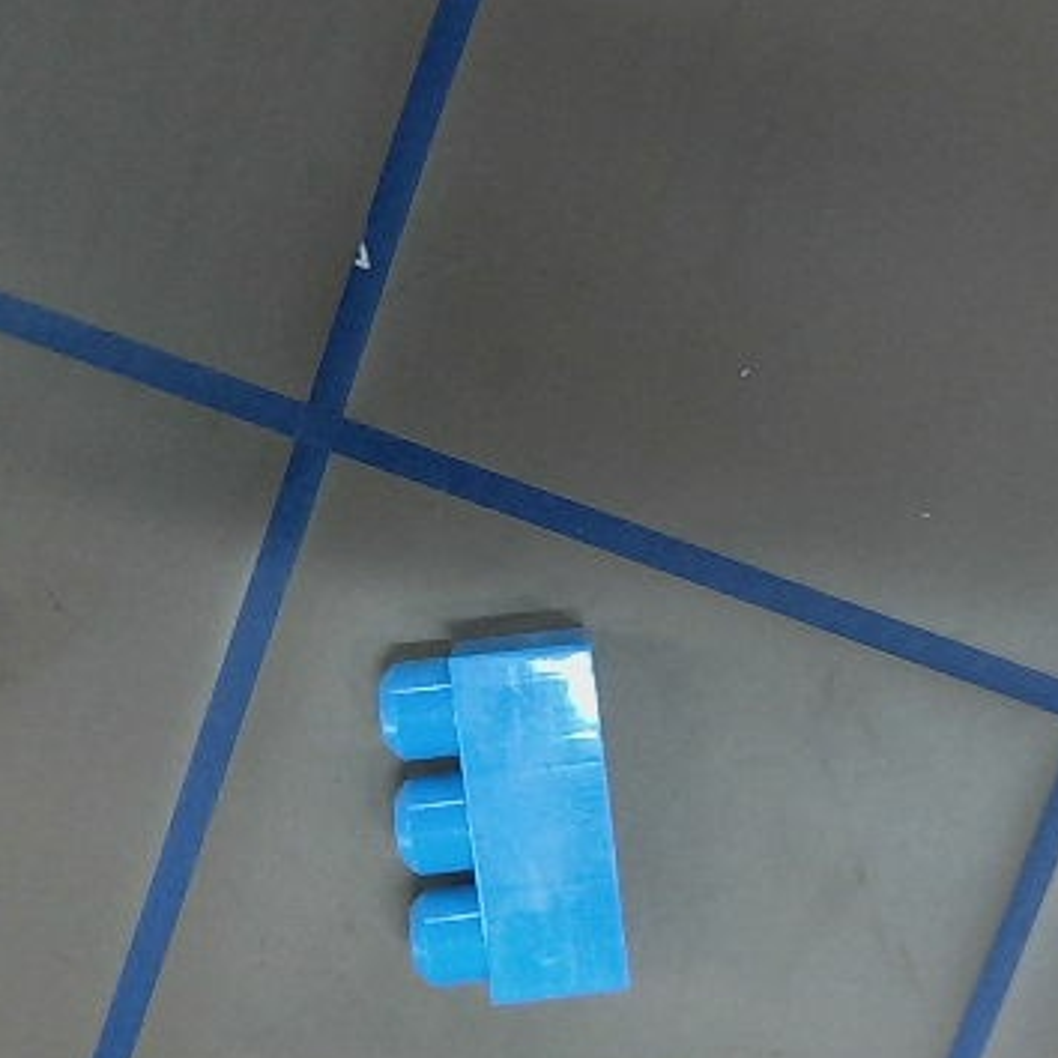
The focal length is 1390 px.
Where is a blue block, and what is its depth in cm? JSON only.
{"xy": [518, 823], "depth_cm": 36.6}
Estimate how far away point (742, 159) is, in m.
0.380
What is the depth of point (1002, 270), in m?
0.390
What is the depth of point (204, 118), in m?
0.366
